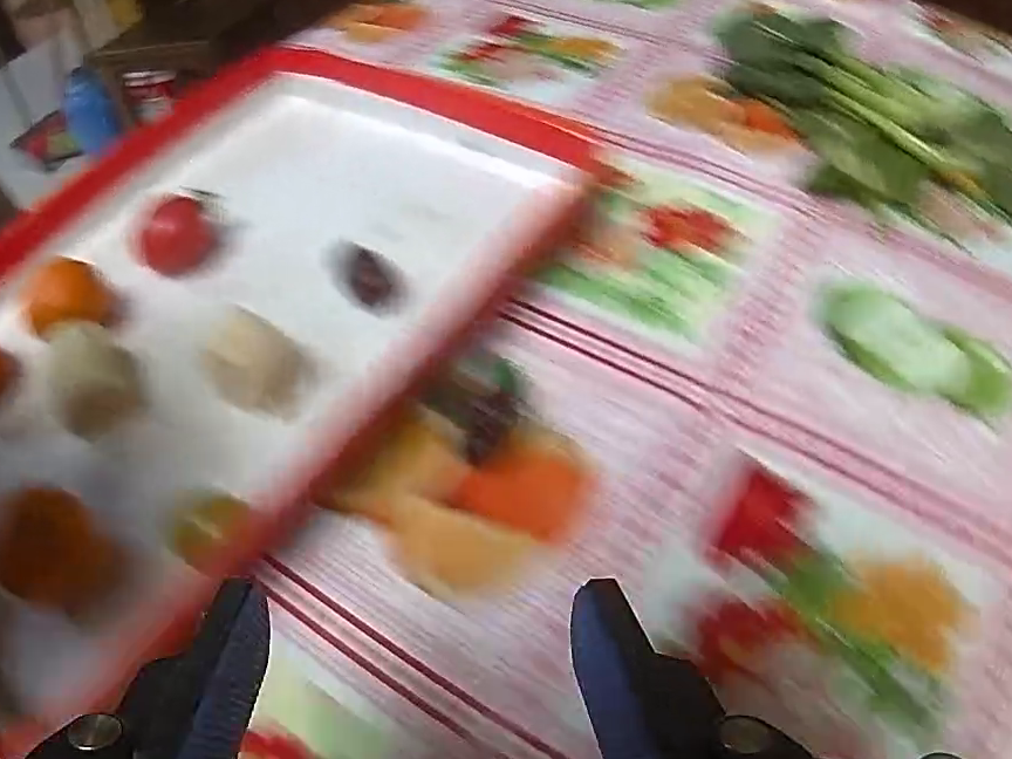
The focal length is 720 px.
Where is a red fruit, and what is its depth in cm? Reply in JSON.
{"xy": [180, 238], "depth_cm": 26.9}
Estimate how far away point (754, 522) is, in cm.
18.6
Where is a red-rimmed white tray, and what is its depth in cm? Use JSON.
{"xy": [316, 154], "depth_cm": 32.5}
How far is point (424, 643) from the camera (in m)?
0.18
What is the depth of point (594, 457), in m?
0.21
